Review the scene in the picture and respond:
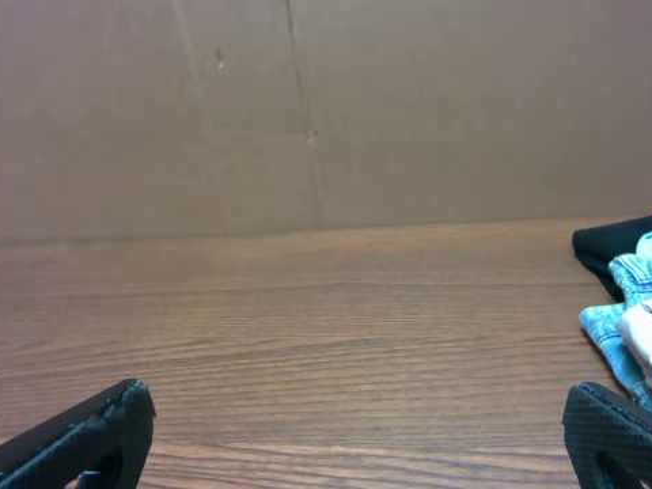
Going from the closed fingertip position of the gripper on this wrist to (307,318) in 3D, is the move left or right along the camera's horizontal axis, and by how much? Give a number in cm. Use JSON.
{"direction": "left", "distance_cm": 2.4}

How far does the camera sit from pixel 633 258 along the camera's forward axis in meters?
0.376

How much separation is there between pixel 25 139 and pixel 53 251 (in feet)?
0.565

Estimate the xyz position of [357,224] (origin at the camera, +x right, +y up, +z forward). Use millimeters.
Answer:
(48, 29, 641)

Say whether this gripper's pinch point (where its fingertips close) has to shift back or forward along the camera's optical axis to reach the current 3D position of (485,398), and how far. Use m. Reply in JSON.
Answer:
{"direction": "forward", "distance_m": 0.226}

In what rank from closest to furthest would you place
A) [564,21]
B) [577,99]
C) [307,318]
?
[307,318] → [564,21] → [577,99]

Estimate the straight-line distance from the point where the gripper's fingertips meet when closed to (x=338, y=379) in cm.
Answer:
28.1

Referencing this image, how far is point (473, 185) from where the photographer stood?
588 millimetres

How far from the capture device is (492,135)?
0.557 metres

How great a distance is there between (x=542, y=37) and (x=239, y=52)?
0.372 meters

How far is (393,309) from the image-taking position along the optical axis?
0.443 metres

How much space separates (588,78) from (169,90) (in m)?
0.537

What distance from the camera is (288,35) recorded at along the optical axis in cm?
54.8

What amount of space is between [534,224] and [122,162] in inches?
23.20

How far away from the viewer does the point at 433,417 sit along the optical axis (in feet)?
1.027

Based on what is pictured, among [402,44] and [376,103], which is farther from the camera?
[376,103]

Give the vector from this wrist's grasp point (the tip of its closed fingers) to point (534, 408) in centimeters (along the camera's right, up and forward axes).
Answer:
(14.4, -8.4, 21.1)

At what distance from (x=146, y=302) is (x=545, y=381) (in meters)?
0.431

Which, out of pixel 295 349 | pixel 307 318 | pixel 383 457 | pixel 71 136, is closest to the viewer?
pixel 383 457

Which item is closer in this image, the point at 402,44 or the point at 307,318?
the point at 307,318

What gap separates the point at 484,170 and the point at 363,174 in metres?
0.163

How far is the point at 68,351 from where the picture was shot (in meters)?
0.458

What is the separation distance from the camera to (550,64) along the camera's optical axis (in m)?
0.513

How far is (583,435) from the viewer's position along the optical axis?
0.277 feet

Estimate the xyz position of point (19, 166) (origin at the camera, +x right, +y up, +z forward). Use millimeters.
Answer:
(-462, 118, 695)

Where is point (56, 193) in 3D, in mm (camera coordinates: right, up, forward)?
(-414, 79, 705)

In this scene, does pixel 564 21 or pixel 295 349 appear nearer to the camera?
pixel 295 349
